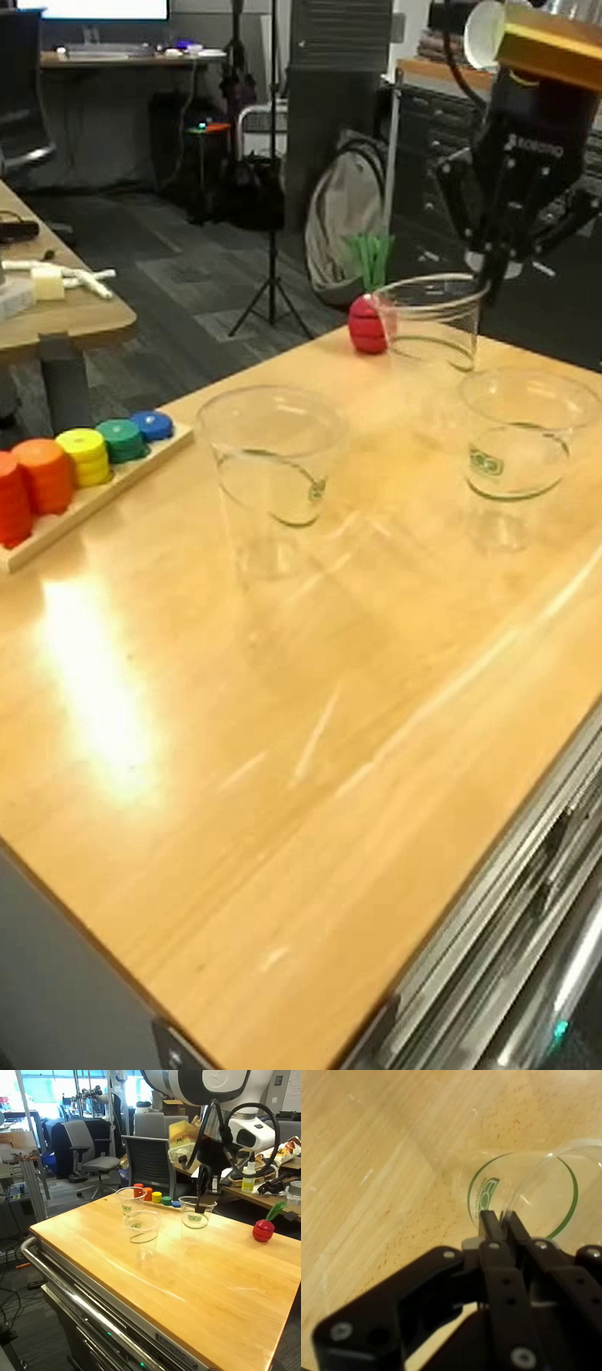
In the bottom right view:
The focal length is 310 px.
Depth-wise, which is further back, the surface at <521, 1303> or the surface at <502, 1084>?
the surface at <502, 1084>

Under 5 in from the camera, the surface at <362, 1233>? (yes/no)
no

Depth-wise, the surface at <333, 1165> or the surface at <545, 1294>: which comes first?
the surface at <545, 1294>

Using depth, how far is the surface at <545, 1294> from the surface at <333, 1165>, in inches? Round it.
8 in

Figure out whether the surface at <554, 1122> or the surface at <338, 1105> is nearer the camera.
the surface at <338, 1105>

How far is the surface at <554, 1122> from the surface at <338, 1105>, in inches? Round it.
7 in

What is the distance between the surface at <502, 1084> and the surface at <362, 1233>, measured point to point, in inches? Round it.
7 in

